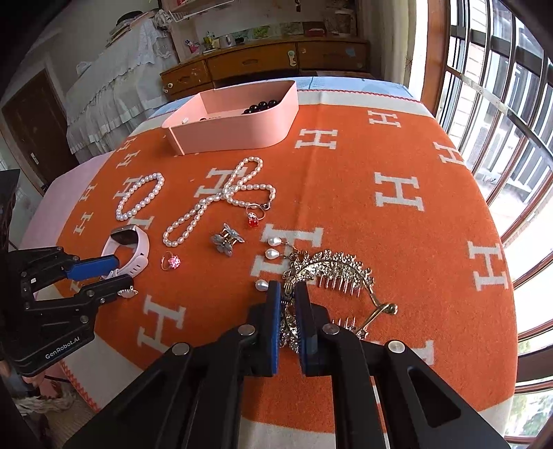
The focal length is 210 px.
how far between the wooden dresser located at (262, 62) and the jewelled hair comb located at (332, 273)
44.6 inches
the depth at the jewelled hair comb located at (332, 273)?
5.4 inches.
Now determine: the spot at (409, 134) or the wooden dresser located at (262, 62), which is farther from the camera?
The wooden dresser located at (262, 62).
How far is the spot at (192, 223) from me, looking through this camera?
It's 7.0 inches away.
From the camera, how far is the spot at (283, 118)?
8.5 inches from the camera.
